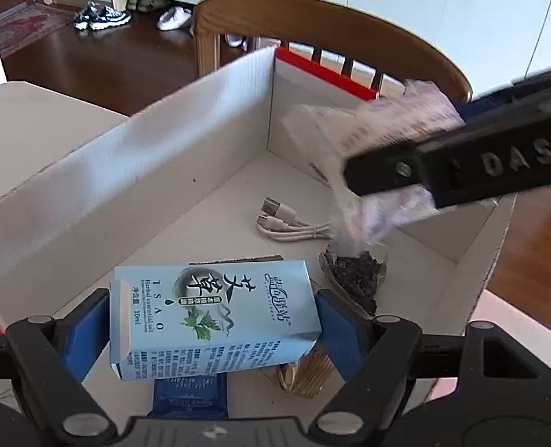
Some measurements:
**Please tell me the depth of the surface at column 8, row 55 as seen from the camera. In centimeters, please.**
I'd say 191.8 centimeters.

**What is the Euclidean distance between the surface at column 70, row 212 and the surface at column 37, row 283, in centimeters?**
I'd say 5.1 centimeters.

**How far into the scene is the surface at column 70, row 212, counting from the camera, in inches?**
It's 9.1 inches away.

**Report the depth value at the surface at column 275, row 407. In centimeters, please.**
Its depth is about 24.5 centimeters.

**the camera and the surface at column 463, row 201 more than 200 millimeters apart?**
No.

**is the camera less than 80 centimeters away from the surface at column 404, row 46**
Yes.

